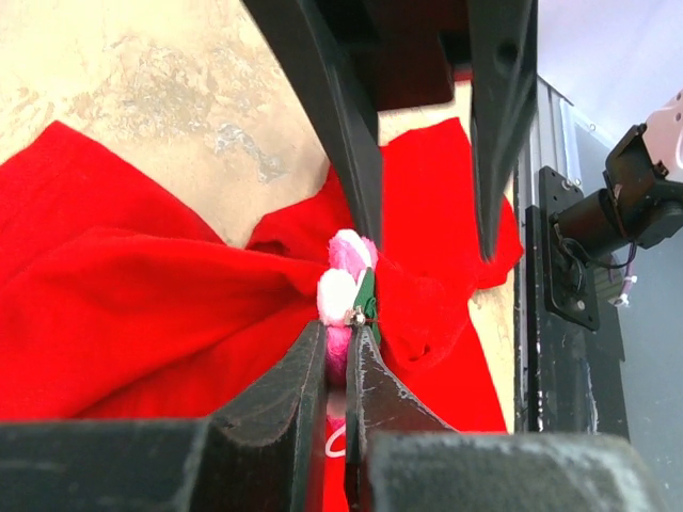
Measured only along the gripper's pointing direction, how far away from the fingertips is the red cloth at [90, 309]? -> approximately 47 mm
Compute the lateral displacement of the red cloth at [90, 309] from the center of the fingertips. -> left by 124 mm
